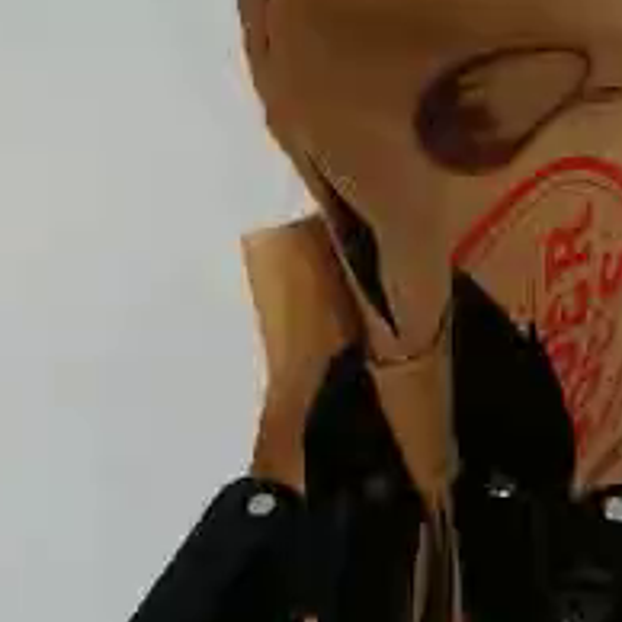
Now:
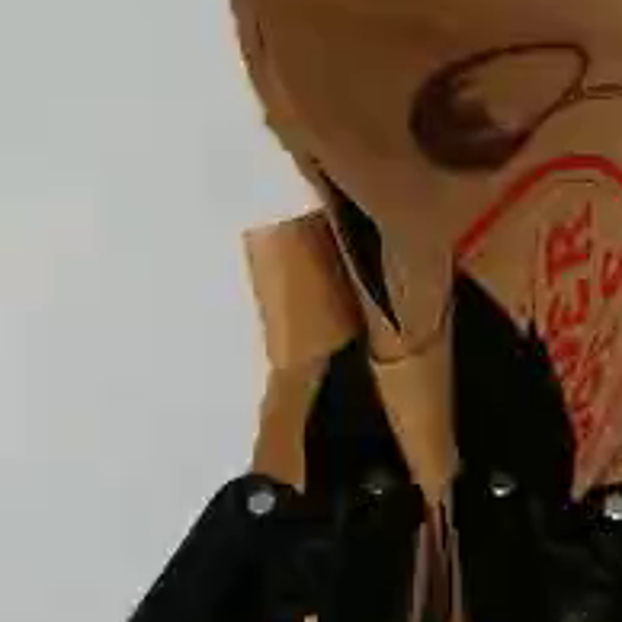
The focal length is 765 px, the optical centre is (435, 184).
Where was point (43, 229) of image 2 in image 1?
[39, 245]
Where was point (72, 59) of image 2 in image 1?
[65, 29]
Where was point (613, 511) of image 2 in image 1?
on the gripper
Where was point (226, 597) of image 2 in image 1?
on the gripper
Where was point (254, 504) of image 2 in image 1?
on the gripper
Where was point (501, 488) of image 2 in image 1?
on the gripper
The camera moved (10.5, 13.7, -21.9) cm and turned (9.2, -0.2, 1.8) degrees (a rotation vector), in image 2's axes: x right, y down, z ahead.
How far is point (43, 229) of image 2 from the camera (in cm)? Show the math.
Match in image 1: (39, 245)
Lens distortion: small
Without the rotation = (39, 245) rotated by (-9.2, 0.2, -1.8) degrees = (36, 384)
Disparity in y = 384 − 229 = 155 px
Pixels from centre = 384 − 184 = 200 px
Depth = (focal length × move down − pixels from centre × move ahead) ÷ disparity = (765 × 13.7 − 200 × (-21.9)) ÷ 155 = (10480.5 − (-4380)) ÷ 155 = 14860.5 ÷ 155 = 95.9 cm
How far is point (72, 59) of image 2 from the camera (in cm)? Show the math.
Match in image 1: (65, 29)
Lens distortion: small
Without the rotation = (65, 29) rotated by (-9.2, 0.2, -1.8) degrees = (72, 165)
Disparity in y = 165 − 59 = 106 px
Pixels from centre = 165 − 184 = -19 px
Depth = (focal length × move down − pixels from centre × move ahead) ÷ disparity = (765 × 13.7 − (-19) × (-21.9)) ÷ 106 = (10480.5 − 416.1) ÷ 106 = 10064.4 ÷ 106 = 94.9 cm
